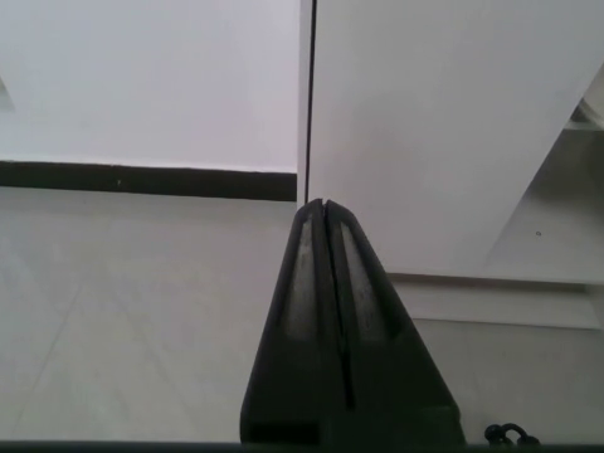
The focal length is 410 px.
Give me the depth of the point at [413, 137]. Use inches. 17.1
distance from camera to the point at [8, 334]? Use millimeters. 681
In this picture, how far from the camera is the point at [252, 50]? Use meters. 0.666
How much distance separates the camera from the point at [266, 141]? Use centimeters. 78.9
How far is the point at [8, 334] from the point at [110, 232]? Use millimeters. 251
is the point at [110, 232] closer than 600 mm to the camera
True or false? False
